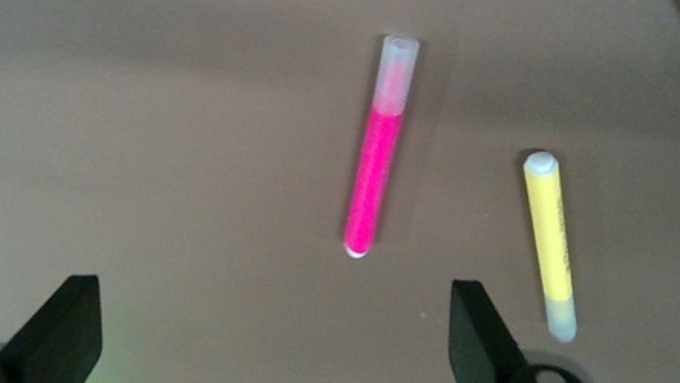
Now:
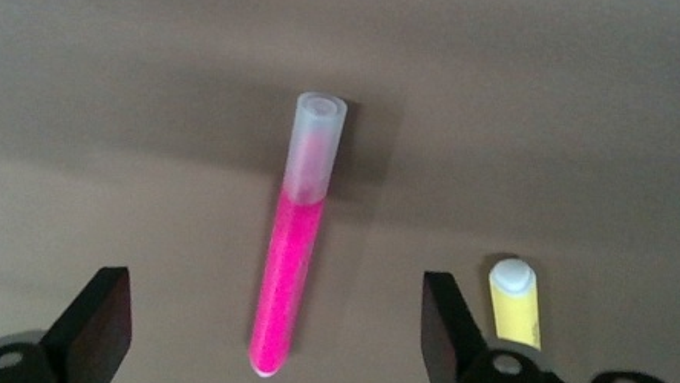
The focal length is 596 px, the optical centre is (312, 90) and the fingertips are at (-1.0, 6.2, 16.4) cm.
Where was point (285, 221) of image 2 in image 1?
[375, 130]
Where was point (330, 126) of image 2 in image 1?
[407, 57]
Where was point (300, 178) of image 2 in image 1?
[387, 97]
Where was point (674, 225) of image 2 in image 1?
[655, 117]
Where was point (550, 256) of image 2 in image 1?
[567, 147]
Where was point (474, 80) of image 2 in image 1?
[506, 14]
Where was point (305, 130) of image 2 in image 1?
[390, 62]
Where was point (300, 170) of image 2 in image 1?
[387, 91]
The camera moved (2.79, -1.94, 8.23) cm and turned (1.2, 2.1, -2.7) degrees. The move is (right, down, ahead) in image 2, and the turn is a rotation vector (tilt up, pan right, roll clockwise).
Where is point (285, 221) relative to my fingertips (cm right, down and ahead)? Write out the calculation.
Match in image 1: (375, 130)
Lens distortion: small
Corrected for the turn = (375, 130) rotated by (-1.2, -2.1, 2.7) degrees = (351, 145)
Shift in y = 145 - 221 = -76 px
Pixels from centre = 145 - 90 = 55 px
Depth = (focal length * move down - pixels from centre * move ahead) / shift = (596 * (-1.94) - 55 * 8.23) / (-76) = (-1156.24 - 452.65) / (-76) = -1608.89 / (-76) = 21.2 cm
Right of the camera = (x - centre x) * depth / focal length = (285 - 312) * 21.2 / 596 = -1.0 cm
Down from the camera = (y - centre y) * depth / focal length = (221 - 90) * 21.2 / 596 = 4.7 cm
Offset = (right, down, depth) - fingertips = (-1.0, 4.7, 21.2) - (-1.0, 6.2, 16.4) = (0.0, -1.5, 4.8) cm
Would closing now pinch that exact spot? no
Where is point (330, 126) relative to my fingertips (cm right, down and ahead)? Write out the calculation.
Match in image 1: (407, 57)
Lens distortion: small
Corrected for the turn = (407, 57) rotated by (-1.2, -2.1, 2.7) degrees = (386, 74)
Shift in x = 386 - 330 = 56 px
Pixels from centre = 386 - 312 = 74 px
Depth = (focal length * move right - pixels from centre * move ahead) / shift = (596 * 2.79 - 74 * 8.23) / 56 = (1662.84 - 609.02) / 56 = 1053.82 / 56 = 18.8 cm
Right of the camera = (x - centre x) * depth / focal length = (330 - 312) * 18.8 / 596 = 0.6 cm
Down from the camera = (y - centre y) * depth / focal length = (126 - 90) * 18.8 / 596 = 1.1 cm
Offset = (right, down, depth) - fingertips = (0.6, 1.1, 18.8) - (-1.0, 6.2, 16.4) = (1.6, -5.1, 2.4) cm
Would closing now pinch that exact spot? no
